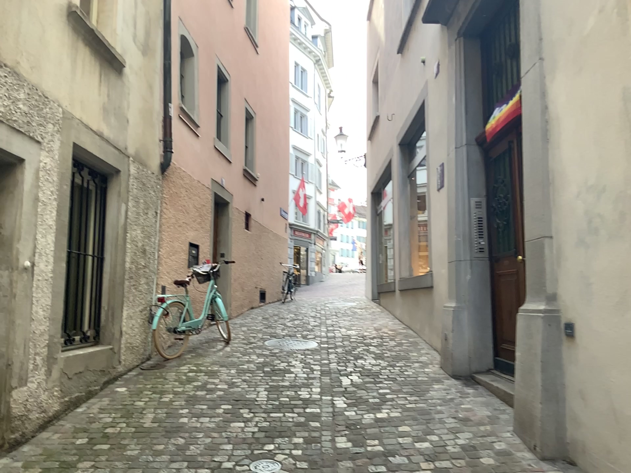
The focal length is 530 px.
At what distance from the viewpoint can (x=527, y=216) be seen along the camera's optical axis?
3.52 m

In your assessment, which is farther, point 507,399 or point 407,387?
point 407,387

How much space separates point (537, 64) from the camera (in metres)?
3.53

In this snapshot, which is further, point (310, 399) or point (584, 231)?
point (310, 399)

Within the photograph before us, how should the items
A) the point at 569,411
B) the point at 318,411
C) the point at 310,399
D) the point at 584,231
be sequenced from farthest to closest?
the point at 310,399
the point at 318,411
the point at 569,411
the point at 584,231

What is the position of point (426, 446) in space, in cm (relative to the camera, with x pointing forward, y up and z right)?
(331, -132, 73)

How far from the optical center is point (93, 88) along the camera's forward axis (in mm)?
4527

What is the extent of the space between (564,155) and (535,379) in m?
1.37

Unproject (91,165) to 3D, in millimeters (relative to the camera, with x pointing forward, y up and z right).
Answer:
(4613, 630, -1925)

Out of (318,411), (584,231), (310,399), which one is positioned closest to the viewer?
(584,231)

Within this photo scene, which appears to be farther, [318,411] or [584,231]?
[318,411]

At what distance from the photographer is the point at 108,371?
490 centimetres

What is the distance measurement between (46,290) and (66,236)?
55 centimetres

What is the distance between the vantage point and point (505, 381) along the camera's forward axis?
453 centimetres

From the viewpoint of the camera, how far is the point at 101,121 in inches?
185

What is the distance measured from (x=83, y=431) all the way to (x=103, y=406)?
1.86 feet

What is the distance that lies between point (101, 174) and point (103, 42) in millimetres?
1180

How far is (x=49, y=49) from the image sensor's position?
3.77 meters

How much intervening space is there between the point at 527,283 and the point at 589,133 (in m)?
1.09

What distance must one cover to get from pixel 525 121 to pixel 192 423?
126 inches

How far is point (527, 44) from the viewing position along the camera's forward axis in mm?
3701

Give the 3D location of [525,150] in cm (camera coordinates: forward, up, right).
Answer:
(366, 60, 149)

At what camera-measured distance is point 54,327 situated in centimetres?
388
